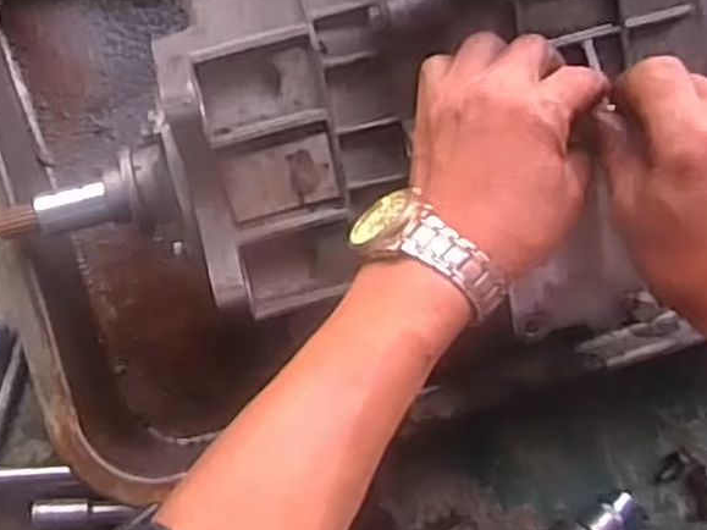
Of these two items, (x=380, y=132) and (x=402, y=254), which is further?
(x=380, y=132)

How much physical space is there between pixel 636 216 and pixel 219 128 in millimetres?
208

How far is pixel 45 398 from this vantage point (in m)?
0.502

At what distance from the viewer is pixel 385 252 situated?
1.261 ft

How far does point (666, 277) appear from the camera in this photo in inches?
15.27

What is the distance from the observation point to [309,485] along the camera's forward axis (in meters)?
0.328

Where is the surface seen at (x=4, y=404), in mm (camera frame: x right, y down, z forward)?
(-257, 103, 593)

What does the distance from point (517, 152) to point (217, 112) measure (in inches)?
6.39

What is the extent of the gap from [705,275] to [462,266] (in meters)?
0.098

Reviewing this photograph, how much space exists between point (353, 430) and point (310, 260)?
15.5cm

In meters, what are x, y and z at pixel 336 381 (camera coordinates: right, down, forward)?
(-0.008, 0.047, 0.345)

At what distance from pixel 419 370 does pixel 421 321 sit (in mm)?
21

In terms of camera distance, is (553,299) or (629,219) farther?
(553,299)

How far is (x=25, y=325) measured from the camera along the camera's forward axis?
50.6 cm

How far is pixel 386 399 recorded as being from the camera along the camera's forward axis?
358mm

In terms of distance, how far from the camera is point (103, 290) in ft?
1.988

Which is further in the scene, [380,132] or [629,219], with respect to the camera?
[380,132]

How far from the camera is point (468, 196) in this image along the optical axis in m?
0.385

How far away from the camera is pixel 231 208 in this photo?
45.6cm

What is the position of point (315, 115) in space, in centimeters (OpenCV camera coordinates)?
(-2.1, -7.7, 44.6)

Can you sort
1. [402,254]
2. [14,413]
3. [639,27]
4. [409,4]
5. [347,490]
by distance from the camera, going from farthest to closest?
[14,413] > [639,27] > [409,4] > [402,254] > [347,490]

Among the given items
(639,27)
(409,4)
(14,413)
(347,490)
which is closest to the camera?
(347,490)

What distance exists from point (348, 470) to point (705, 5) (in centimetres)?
31.3
